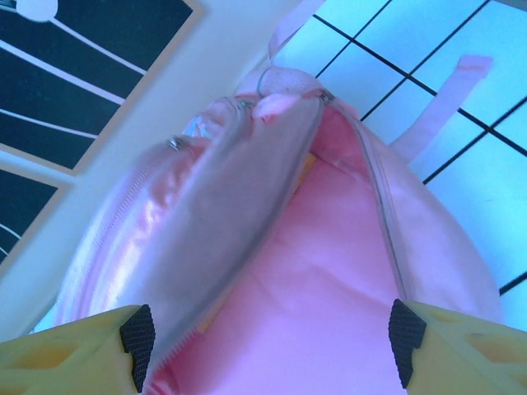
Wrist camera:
required vertical TCP shift to the pink strap at column 473, row 67, wrist frame: Up: 0.050 metres
the pink strap at column 473, row 67 lateral offset from jaws: Right: 0.187 metres
forward reach from the fingertips to the pink strap at column 473, row 67: 0.247 metres
